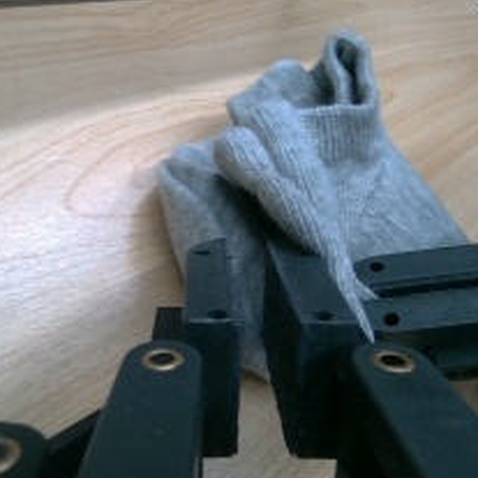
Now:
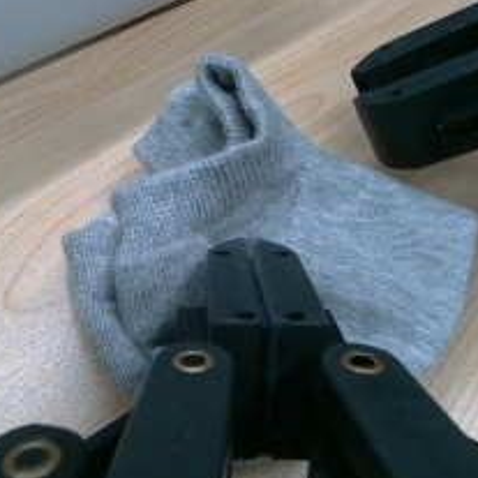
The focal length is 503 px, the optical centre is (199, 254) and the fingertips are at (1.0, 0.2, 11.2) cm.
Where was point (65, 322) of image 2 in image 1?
[121, 235]
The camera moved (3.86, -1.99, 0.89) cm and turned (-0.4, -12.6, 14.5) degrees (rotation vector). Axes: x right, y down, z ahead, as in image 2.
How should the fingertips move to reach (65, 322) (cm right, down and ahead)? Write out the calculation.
Same point in image 1: (121, 235)
Lens distortion: small
Corrected for the turn = (121, 235) rotated by (0.4, 12.6, -14.5) degrees = (228, 238)
Parallax in x = 228 - 65 = 163 px
Pixels from centre = 228 - 199 = 29 px
Depth = (focal length * move right - pixels from centre * move ahead) / parallax = (503 * 3.86 - 29 * 0.89) / 163 = (1941.58 - 25.81) / 163 = 1915.77 / 163 = 11.8 cm
Right of the camera = (x - centre x) * depth / focal length = (65 - 199) * 11.8 / 503 = -3.1 cm
Down from the camera = (y - centre y) * depth / focal length = (322 - 254) * 11.8 / 503 = 1.6 cm
Offset = (right, down, depth) - fingertips = (-3.1, 1.6, 11.8) - (1.0, 0.2, 11.2) = (-4.1, 1.4, 0.6) cm
Between the fingers? maybe
